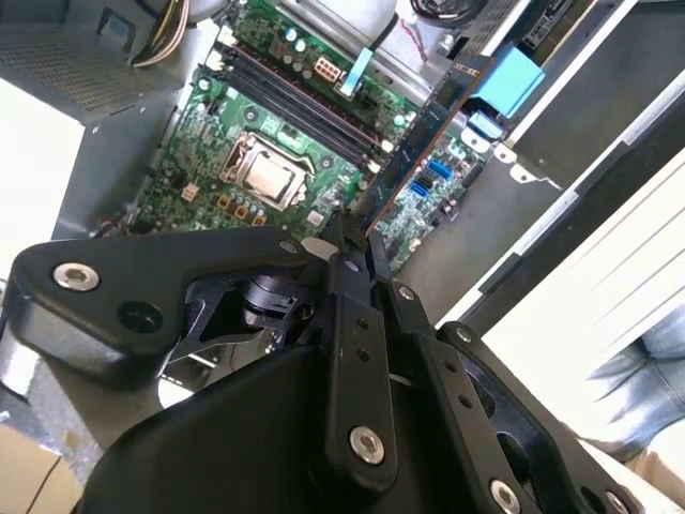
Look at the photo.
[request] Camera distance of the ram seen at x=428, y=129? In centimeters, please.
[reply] 14.5 cm.
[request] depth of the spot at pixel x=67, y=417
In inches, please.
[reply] 2.4 in.
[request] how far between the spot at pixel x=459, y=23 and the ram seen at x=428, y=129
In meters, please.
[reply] 0.166 m.
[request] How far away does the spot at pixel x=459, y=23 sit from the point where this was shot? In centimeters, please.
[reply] 26.7 cm.
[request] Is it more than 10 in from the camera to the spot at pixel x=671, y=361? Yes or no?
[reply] Yes.
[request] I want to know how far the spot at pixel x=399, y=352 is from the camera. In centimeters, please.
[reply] 10.1 cm.
